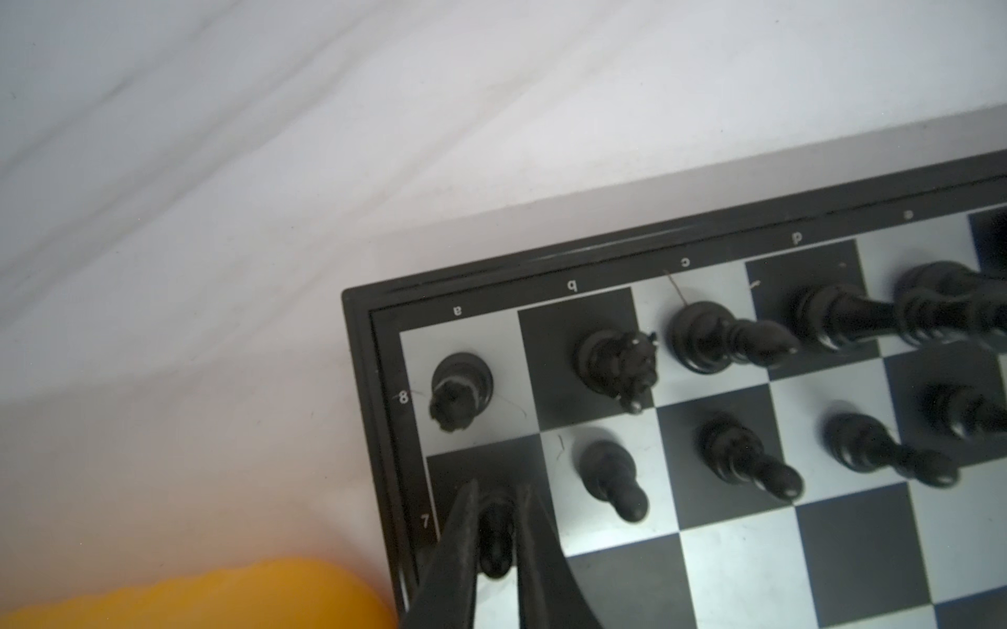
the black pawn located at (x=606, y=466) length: 2.3 centimetres
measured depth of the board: 10.7 centimetres
